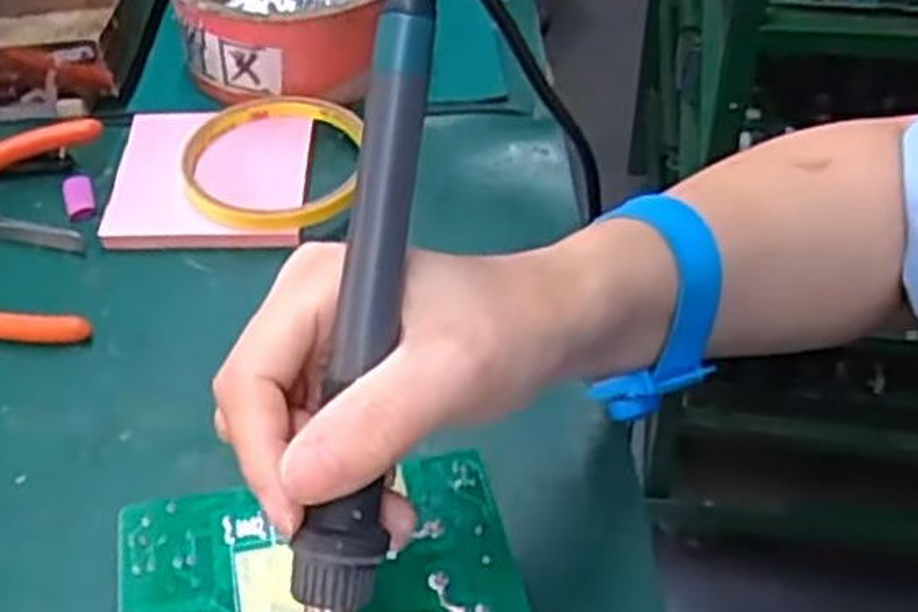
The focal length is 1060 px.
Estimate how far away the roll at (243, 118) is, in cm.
47.9
